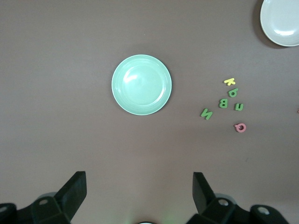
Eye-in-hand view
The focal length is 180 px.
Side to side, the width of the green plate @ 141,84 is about twenty centimetres.
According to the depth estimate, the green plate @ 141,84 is sixty-two centimetres from the camera.
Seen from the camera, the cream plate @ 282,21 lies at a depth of fifty-seven centimetres.
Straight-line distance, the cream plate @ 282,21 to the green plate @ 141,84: forty-nine centimetres.
